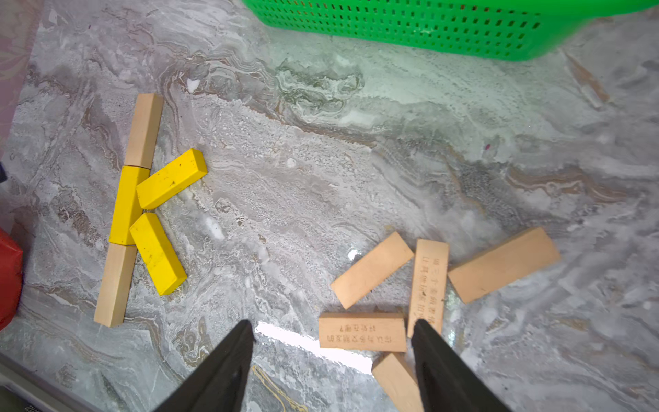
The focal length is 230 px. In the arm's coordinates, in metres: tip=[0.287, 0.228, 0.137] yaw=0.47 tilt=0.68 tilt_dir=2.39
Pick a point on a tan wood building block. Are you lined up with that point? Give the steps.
Tan wood building block: pixel (527, 252)
Spot straight below the gripper: (364, 287)
Offset right in the image ≈ 0.121 m
Offset up in the image ≈ 0.028 m
Image right, in the arm's axes = (cos(yaw), sin(yaw)) = (cos(0.47), sin(0.47)) = (0.892, 0.453)
Image up, in the arm's axes = (-sin(yaw), cos(yaw)) = (-0.453, 0.892)
Move = offset right · image right + offset up · image up = 0.121 · (0.892, 0.453) + 0.028 · (-0.453, 0.892) = (0.095, 0.080) m
New position = tip + move = (0.287, 0.228) + (0.095, 0.080) = (0.382, 0.308) m
Length of the move = √(0.095² + 0.080²) = 0.124 m
Lined up (within 0.02 m)? 0.124 ≥ 0.02, so no
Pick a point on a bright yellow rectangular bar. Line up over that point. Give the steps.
Bright yellow rectangular bar: pixel (186, 169)
Spot straight below the gripper: (364, 287)
Offset right in the image ≈ -0.201 m
Offset up in the image ≈ 0.111 m
Image right, in the arm's axes = (cos(yaw), sin(yaw)) = (cos(0.47), sin(0.47)) = (0.892, 0.453)
Image up, in the arm's axes = (-sin(yaw), cos(yaw)) = (-0.453, 0.892)
Move = offset right · image right + offset up · image up = -0.201 · (0.892, 0.453) + 0.111 · (-0.453, 0.892) = (-0.230, 0.008) m
New position = tip + move = (0.287, 0.228) + (-0.230, 0.008) = (0.057, 0.236) m
Length of the move = √((-0.230)² + 0.008²) = 0.230 m
Lined up to begin with (within 0.02 m)? 0.230 ≥ 0.02, so no
